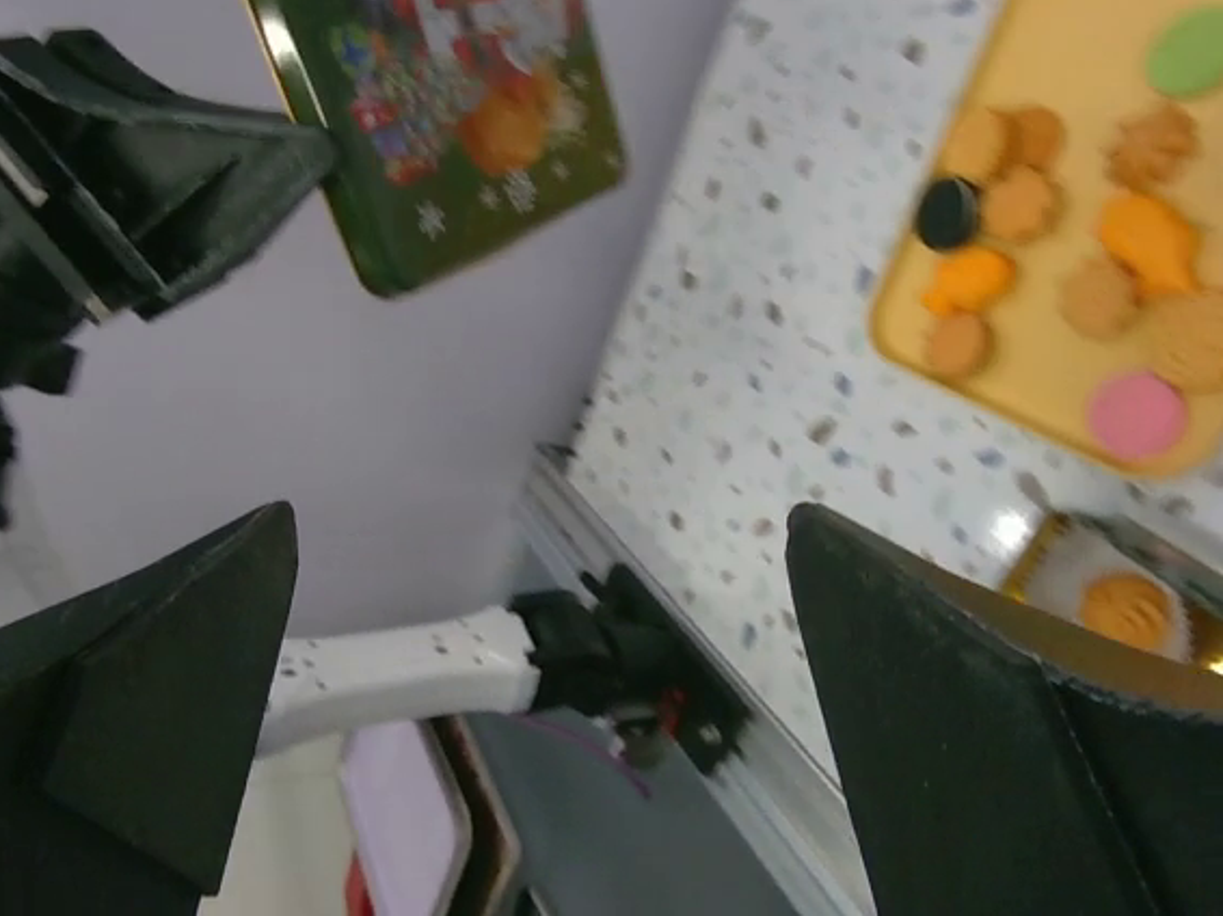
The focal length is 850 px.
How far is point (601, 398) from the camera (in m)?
0.850
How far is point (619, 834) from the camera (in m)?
0.738
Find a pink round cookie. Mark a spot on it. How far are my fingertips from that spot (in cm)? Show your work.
Where the fingertips would meet: at (540, 513), depth: about 14.9 cm
Pink round cookie: at (1139, 413), depth: about 42.2 cm
Forward = object depth - fingertip depth = 42.2 - 14.9 = 27.3 cm
Right of the fingertips: about 29.8 cm
Down from the fingertips: about -1.6 cm
Straight-line distance = sqrt(forward^2 + right^2 + down^2) = sqrt(27.3^2 + 29.8^2 + (-1.6)^2) = 40.4 cm
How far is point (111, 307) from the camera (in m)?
0.280
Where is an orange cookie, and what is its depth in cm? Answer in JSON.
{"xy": [1018, 204], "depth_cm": 48.1}
